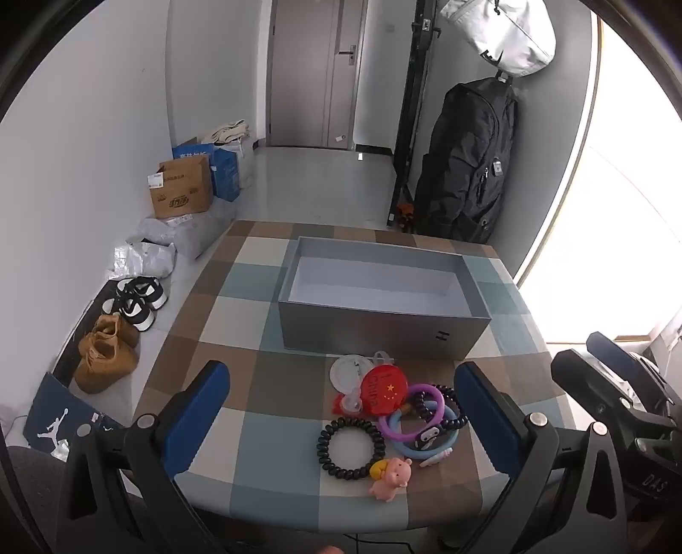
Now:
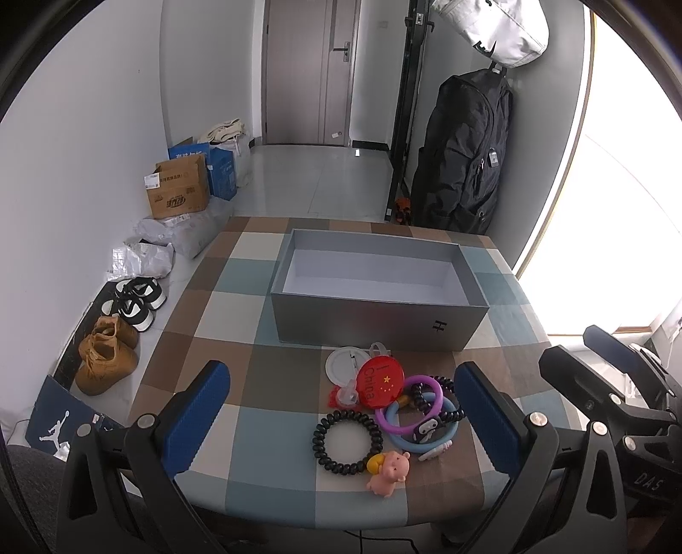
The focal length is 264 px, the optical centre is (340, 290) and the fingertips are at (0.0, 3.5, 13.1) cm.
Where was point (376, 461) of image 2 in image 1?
[379, 467]
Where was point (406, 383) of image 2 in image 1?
[409, 392]
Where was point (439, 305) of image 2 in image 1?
[442, 316]
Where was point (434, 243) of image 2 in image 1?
[438, 254]
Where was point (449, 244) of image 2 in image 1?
[453, 255]
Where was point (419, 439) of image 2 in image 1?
[421, 446]
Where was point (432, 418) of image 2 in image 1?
[433, 426]
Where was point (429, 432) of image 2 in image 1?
[431, 440]
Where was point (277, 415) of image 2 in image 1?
[282, 421]
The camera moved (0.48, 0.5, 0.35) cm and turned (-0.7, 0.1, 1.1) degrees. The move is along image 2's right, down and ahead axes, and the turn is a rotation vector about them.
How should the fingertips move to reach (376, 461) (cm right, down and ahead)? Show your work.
In image 1: (379, 467)
Lens distortion: too large to triangulate
Depth by eye ≈ 15.1 cm
Right of the camera ≈ 2.5 cm
Down from the camera ≈ 11.6 cm
From the fingertips = (right, down, depth) - fingertips = (2.5, 11.6, 15.1) - (0.0, 3.5, 13.1) = (2.5, 8.1, 2.0) cm
Would the fingertips close on that exact spot? no
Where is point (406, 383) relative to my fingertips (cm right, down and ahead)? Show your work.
In image 1: (409, 392)
Lens distortion: small
Corrected for the turn = (409, 392) rotated by (0.7, -0.1, -1.1) degrees = (410, 387)
Shift in x = 410 - 406 = 4 px, too small to triangulate
Depth by eye ≈ 19.9 cm
Right of the camera ≈ 5.4 cm
Down from the camera ≈ 7.5 cm
From the fingertips = (right, down, depth) - fingertips = (5.4, 7.5, 19.9) - (0.0, 3.5, 13.1) = (5.4, 4.0, 6.8) cm
Would the fingertips close on that exact spot? no
